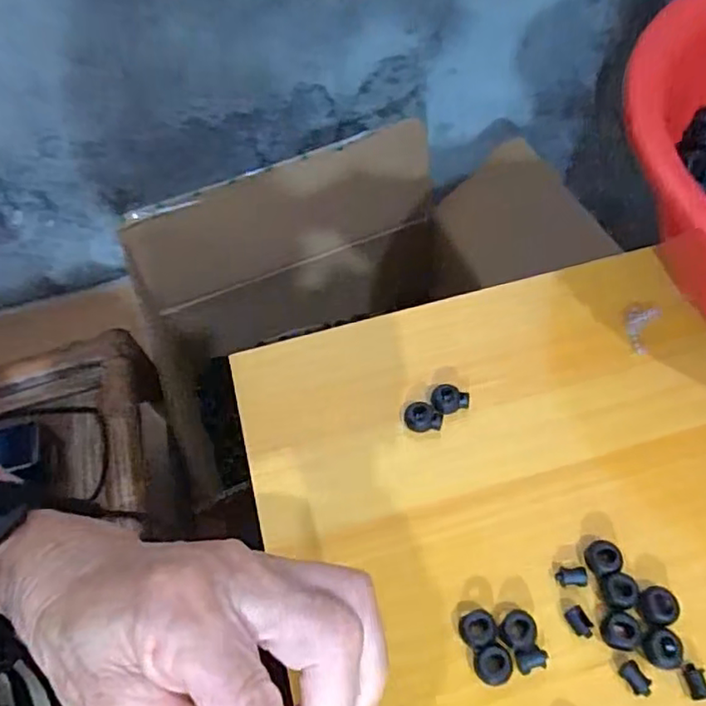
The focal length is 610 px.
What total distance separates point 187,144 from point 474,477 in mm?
759

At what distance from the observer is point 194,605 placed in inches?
7.08

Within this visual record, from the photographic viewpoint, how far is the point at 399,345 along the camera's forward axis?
39.2 cm

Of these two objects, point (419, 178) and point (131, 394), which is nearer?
point (131, 394)

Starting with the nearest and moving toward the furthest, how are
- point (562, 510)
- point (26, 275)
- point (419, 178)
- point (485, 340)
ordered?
point (562, 510) → point (485, 340) → point (419, 178) → point (26, 275)

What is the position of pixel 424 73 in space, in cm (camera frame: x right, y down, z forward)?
(10.7, -41.8, 91.6)

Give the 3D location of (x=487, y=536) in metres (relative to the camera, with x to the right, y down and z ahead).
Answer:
(0.071, 0.098, 0.326)

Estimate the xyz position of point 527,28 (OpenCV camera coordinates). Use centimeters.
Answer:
(26.0, -48.3, 91.3)

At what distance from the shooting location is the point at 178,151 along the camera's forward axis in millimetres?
918

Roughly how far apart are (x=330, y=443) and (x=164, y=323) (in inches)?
20.48

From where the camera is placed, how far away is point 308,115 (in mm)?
915

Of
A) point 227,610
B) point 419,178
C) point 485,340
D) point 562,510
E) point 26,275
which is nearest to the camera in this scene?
point 227,610

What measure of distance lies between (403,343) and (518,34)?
29.01 inches

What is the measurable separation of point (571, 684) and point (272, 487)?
0.179 metres

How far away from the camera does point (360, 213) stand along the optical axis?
32.14 inches

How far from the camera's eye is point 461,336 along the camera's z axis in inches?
15.55

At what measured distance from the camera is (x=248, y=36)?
818mm

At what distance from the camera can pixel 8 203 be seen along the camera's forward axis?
911 mm

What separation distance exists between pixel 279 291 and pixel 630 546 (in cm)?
61.5

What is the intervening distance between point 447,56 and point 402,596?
829mm

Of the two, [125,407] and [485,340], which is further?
[125,407]

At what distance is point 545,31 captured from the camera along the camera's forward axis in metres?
0.919

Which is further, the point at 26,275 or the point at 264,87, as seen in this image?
the point at 26,275
